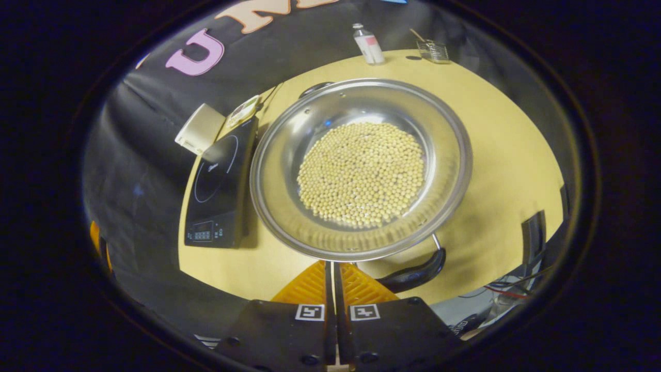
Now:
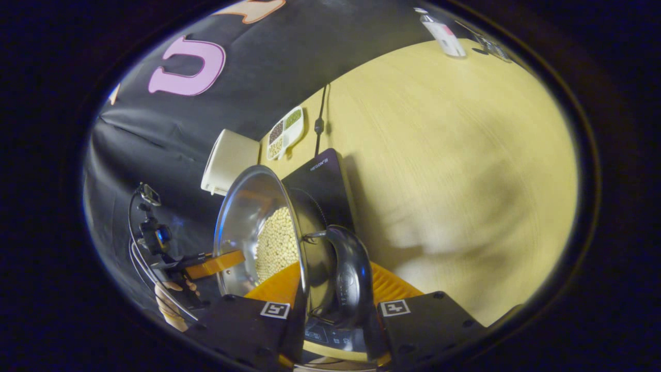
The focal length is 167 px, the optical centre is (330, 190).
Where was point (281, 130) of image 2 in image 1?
[240, 109]
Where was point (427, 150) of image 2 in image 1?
hidden
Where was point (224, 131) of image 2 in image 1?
[203, 105]
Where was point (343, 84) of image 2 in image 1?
[289, 83]
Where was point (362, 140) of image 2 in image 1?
[275, 115]
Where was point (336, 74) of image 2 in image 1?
[289, 76]
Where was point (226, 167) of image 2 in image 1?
[197, 129]
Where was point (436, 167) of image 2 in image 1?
hidden
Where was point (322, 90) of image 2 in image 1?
[276, 86]
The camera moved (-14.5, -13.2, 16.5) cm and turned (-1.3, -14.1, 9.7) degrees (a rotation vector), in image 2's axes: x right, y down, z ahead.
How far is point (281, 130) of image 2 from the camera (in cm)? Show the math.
Match in image 1: (240, 109)
Lens distortion: too large to triangulate
Estimated depth ≈ 44.6 cm
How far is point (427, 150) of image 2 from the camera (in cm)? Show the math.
Match in image 1: hidden, so can't triangulate
Estimated depth ≈ 19.6 cm
